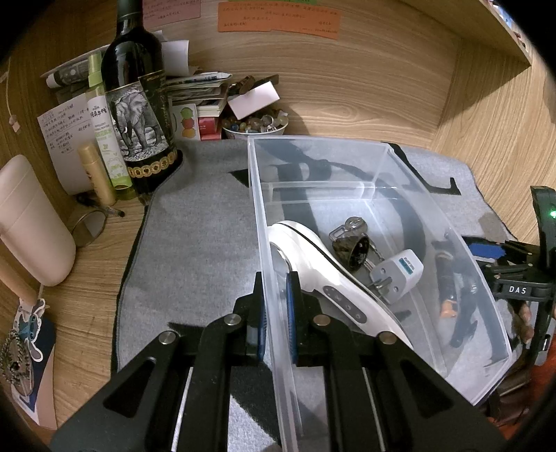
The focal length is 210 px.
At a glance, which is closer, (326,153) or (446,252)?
(446,252)

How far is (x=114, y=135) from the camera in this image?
18.5 cm

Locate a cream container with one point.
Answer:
(28, 223)

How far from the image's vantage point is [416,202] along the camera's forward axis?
0.179m

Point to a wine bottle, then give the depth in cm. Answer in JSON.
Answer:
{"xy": [139, 104], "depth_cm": 15.0}

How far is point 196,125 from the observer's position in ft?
0.838

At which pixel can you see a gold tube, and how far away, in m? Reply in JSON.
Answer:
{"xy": [97, 174], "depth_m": 0.205}

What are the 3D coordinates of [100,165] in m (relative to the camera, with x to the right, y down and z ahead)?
(-0.237, -0.080, 0.203)

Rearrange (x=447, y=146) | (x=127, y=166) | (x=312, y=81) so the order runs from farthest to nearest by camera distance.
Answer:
(x=447, y=146) → (x=312, y=81) → (x=127, y=166)

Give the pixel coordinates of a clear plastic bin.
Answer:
(315,141)

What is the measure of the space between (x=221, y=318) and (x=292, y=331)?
0.093 ft

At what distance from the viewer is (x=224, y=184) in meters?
0.255

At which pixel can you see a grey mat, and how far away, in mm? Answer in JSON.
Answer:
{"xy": [195, 250], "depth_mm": 194}

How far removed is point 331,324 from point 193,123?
287 millimetres

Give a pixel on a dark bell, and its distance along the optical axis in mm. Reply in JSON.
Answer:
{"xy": [351, 243], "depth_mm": 183}

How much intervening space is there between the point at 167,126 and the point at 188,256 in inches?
5.73

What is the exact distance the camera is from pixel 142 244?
0.635 ft

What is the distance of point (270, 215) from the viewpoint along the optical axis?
0.229m

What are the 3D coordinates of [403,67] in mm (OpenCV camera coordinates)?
(264, -330, 296)

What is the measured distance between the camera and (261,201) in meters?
0.135

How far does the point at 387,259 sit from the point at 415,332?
0.256ft

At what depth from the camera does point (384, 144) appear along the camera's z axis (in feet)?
0.682

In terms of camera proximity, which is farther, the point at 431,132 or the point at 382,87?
the point at 431,132
